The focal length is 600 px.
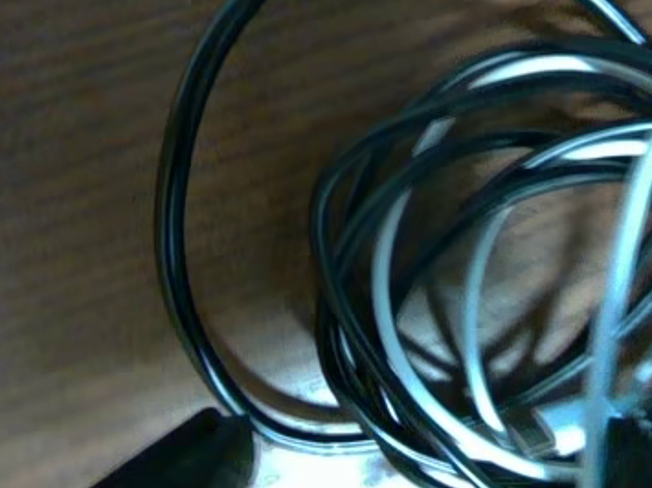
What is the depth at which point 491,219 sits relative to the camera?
0.121 metres

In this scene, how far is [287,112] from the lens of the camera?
4.59 inches

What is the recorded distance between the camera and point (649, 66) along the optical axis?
0.109 meters

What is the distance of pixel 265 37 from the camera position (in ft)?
0.375

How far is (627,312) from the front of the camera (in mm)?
121

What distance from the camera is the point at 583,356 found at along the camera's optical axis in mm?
127

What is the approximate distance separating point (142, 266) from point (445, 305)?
6.0 centimetres

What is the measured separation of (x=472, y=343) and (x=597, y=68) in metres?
0.062

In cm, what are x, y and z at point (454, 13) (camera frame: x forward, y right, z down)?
(11.6, 2.6, -4.6)

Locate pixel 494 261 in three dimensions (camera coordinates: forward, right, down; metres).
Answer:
(0.125, 0.036, 0.004)

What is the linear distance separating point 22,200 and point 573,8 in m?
0.113

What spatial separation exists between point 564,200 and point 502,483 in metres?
0.061

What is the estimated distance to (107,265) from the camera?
119 millimetres

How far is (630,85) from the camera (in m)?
0.112

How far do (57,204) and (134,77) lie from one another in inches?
1.05

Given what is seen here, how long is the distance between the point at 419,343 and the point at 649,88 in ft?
0.233

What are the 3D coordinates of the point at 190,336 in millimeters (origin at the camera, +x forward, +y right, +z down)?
(120, -25, 18)

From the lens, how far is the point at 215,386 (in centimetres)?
12.2
